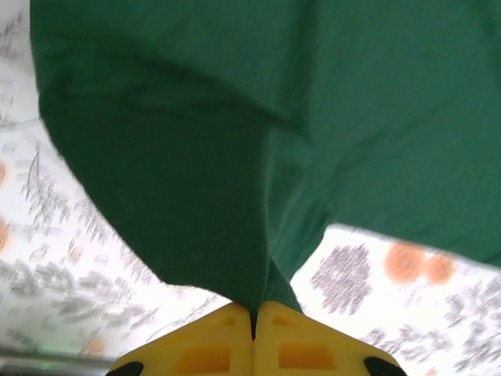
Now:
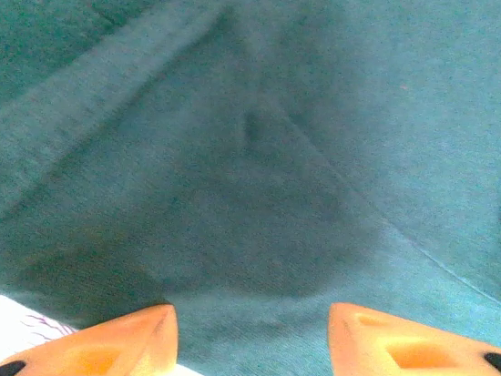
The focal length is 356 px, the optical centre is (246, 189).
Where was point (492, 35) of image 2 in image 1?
out of view
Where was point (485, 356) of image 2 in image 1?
on the gripper
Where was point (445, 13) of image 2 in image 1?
out of view
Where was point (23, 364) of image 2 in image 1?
on the gripper
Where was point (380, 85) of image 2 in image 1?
out of view
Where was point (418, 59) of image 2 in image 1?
out of view
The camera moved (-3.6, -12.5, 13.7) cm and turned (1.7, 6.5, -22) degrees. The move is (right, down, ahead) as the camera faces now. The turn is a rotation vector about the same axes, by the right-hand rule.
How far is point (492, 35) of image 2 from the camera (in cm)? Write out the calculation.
Match in image 1: out of view, so can't triangulate
Estimated depth ≈ 11.3 cm
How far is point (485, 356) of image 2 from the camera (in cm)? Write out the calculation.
Match in image 1: it moves with the camera, so can't triangulate
Estimated depth ≈ 6.3 cm
